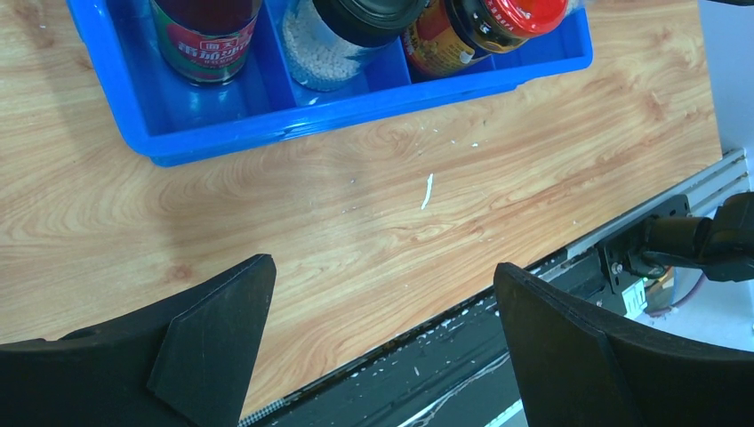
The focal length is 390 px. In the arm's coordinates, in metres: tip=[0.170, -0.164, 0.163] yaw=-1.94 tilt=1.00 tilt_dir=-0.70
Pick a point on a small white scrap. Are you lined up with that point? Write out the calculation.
Small white scrap: pixel (430, 178)
Going straight down, the gripper lands at: (289, 248)
Offset right in the picture ≈ 0.126 m
Offset up in the picture ≈ 0.064 m
Picture right, in the arm's axes = (cos(yaw), sin(yaw)) = (cos(-1.94), sin(-1.94)) = (-0.361, -0.933)
Picture up, in the arm's axes = (-sin(yaw), cos(yaw)) = (0.933, -0.361)
Move = offset right * picture right + offset up * picture up = 0.126 * (-0.361, -0.933) + 0.064 * (0.933, -0.361) = (0.014, -0.141) m
Target = tip + move = (0.170, -0.164) + (0.014, -0.141) = (0.184, -0.305) m
Length of the move = sqrt(0.014^2 + (-0.141)^2) = 0.142 m
Lined up (within 0.02 m)? 0.142 >= 0.02, so no
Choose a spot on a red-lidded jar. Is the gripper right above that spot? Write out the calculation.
Red-lidded jar: pixel (464, 30)
Going straight down, the gripper lands at: (289, 248)
Offset right in the picture ≈ 0.076 m
Offset up in the picture ≈ 0.136 m
Picture right, in the arm's axes = (cos(yaw), sin(yaw)) = (cos(-1.94), sin(-1.94)) = (-0.361, -0.933)
Picture up, in the arm's axes = (-sin(yaw), cos(yaw)) = (0.933, -0.361)
Move = offset right * picture right + offset up * picture up = 0.076 * (-0.361, -0.933) + 0.136 * (0.933, -0.361) = (0.099, -0.120) m
Target = tip + move = (0.170, -0.164) + (0.099, -0.120) = (0.269, -0.284) m
Length of the move = sqrt(0.099^2 + (-0.120)^2) = 0.156 m
Lined up (within 0.02 m)? 0.156 >= 0.02, so no
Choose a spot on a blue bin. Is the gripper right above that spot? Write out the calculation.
Blue bin: pixel (153, 104)
Going straight down, the gripper lands at: (289, 248)
Offset right in the picture ≈ -0.094 m
Offset up in the picture ≈ 0.092 m
Picture right, in the arm's axes = (cos(yaw), sin(yaw)) = (cos(-1.94), sin(-1.94)) = (-0.361, -0.933)
Picture up, in the arm's axes = (-sin(yaw), cos(yaw)) = (0.933, -0.361)
Move = offset right * picture right + offset up * picture up = -0.094 * (-0.361, -0.933) + 0.092 * (0.933, -0.361) = (0.120, 0.054) m
Target = tip + move = (0.170, -0.164) + (0.120, 0.054) = (0.290, -0.110) m
Length of the move = sqrt(0.120^2 + 0.054^2) = 0.132 m
Lined up (within 0.02 m)? 0.132 >= 0.02, so no
